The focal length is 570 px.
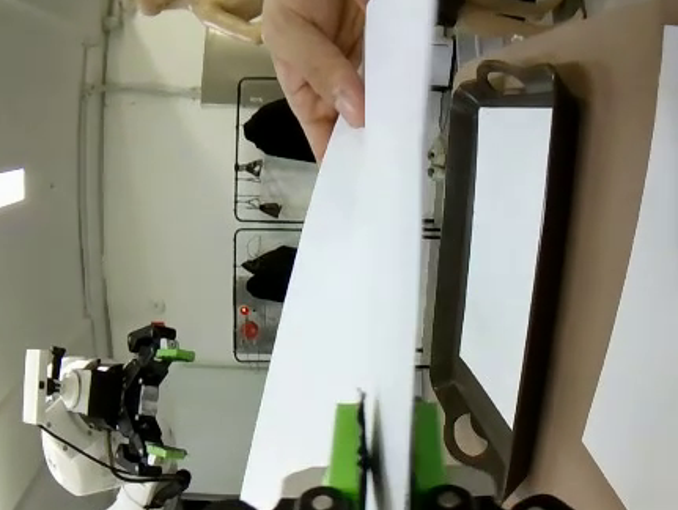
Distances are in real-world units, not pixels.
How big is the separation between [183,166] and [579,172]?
4154 mm

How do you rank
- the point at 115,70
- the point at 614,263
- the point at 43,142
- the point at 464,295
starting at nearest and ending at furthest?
the point at 614,263, the point at 464,295, the point at 43,142, the point at 115,70

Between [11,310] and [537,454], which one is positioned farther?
[11,310]

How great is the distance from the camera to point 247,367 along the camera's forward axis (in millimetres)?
4696

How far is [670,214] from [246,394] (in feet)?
15.521

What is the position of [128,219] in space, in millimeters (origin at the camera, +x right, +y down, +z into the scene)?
(-1686, -285, 4329)

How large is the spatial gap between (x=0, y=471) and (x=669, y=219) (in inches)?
133.65

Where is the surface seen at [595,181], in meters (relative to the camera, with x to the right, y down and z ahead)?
(0.185, -0.054, 0.380)

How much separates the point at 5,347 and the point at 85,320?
1192 mm

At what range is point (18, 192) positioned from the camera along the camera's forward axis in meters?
3.011

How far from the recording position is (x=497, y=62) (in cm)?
51.3

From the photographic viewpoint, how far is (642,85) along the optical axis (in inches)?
12.35

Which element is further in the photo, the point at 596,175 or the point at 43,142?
the point at 43,142

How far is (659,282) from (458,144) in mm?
384

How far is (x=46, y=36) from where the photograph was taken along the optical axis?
317.2cm

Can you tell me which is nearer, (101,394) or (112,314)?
(101,394)

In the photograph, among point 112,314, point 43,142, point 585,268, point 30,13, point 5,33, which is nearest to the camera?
point 585,268

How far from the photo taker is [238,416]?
4.781 m

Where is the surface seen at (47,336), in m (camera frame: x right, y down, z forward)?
(-1.953, 0.529, 3.438)

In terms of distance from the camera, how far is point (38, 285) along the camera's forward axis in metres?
3.323

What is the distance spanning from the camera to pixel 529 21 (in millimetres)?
2009

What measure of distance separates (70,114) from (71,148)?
0.252m

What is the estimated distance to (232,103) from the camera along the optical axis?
4.178 m
